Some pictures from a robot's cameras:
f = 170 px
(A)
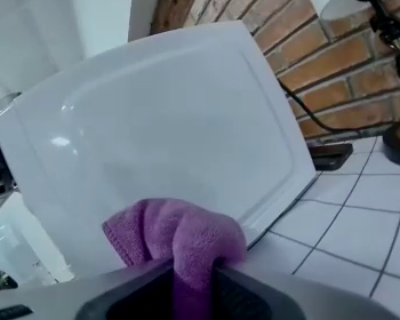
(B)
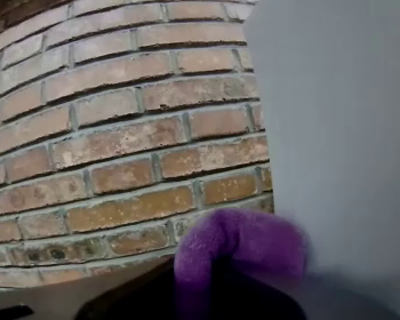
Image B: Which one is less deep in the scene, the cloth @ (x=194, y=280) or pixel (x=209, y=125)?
The cloth @ (x=194, y=280).
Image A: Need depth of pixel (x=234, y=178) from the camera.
168 mm.
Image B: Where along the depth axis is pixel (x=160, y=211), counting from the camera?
285 mm.
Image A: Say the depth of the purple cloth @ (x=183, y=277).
85 mm.
